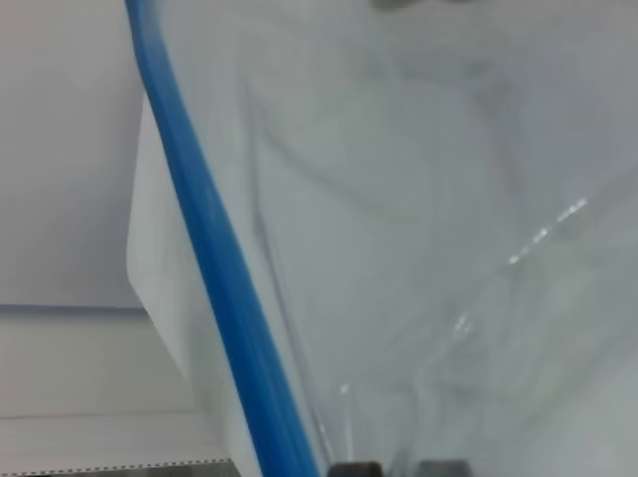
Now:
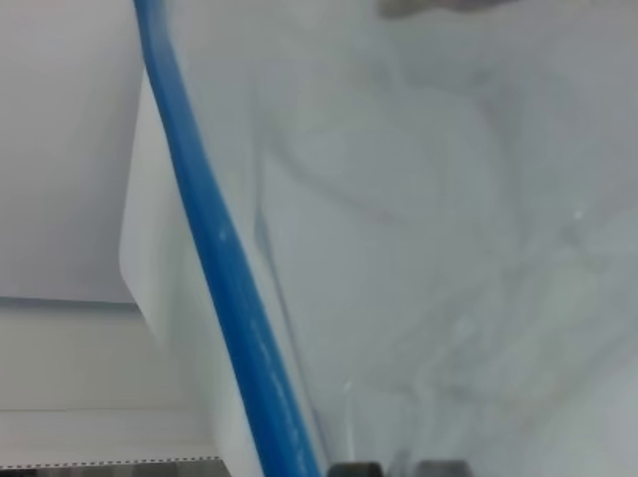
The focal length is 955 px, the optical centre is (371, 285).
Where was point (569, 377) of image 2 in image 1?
[577, 369]
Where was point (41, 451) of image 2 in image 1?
[55, 457]
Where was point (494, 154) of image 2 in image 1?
[496, 145]
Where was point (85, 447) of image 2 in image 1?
[98, 453]
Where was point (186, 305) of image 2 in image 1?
[193, 307]
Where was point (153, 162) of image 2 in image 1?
[157, 165]
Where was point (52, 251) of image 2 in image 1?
[59, 257]
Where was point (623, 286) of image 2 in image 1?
[629, 275]
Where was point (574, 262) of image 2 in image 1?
[579, 253]
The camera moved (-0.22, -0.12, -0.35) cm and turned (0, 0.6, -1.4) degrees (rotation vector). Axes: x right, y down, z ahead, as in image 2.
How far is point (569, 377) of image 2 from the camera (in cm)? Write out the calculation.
Match in image 1: (577, 369)
Lens distortion: small
Corrected for the turn = (577, 369) rotated by (0, -0.6, 1.4) degrees = (564, 374)
Shift in x = 564 - 569 = -5 px, too small to triangulate
Estimated depth ≈ 29.1 cm
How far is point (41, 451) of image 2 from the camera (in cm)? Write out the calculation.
Match in image 1: (55, 457)
Lens distortion: small
Corrected for the turn = (55, 457) rotated by (0, -0.6, 1.4) degrees = (40, 450)
Shift in x = 40 - 41 = -1 px, too small to triangulate
Estimated depth ≈ 142.4 cm
